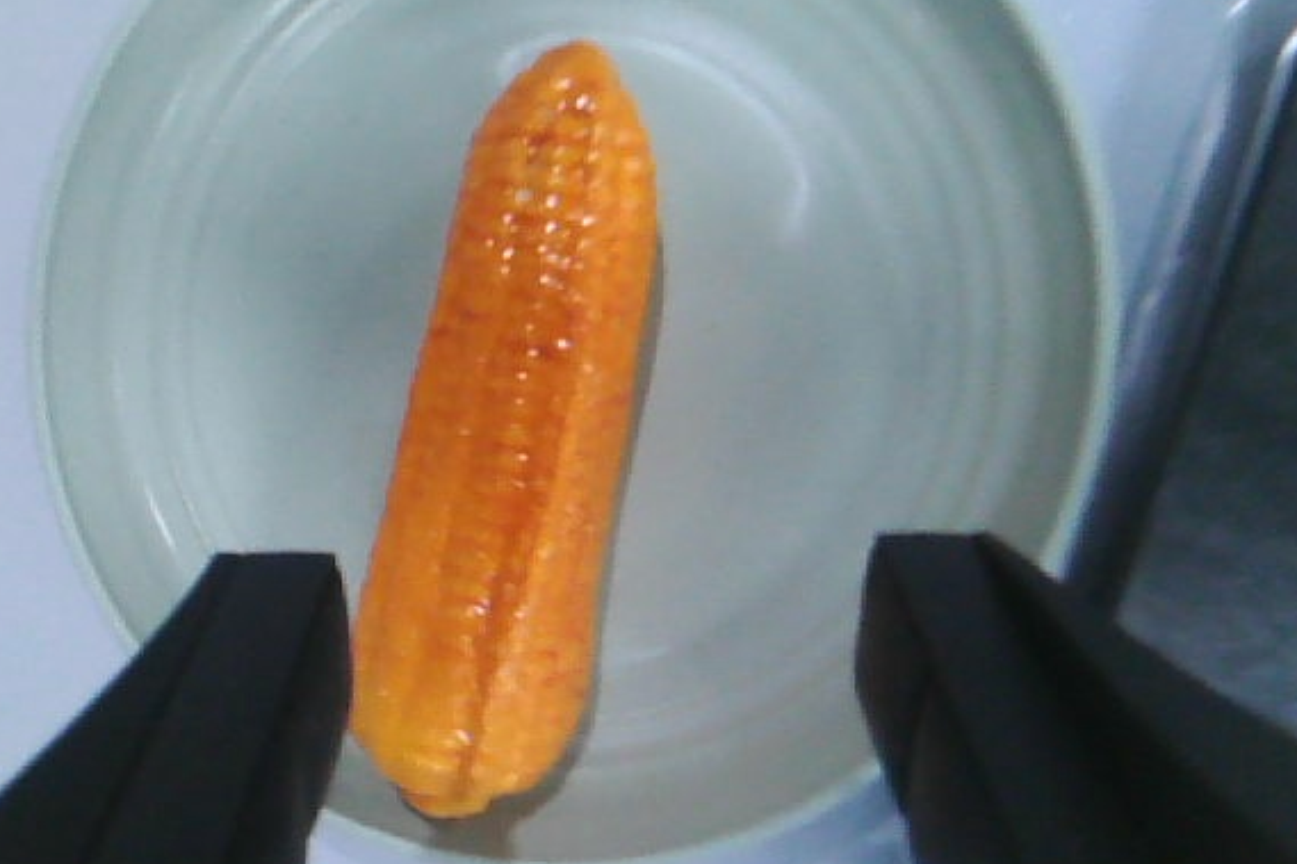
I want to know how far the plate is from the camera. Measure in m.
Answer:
~0.219 metres
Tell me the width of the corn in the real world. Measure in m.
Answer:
~0.040 metres
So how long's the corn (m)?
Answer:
~0.136 metres
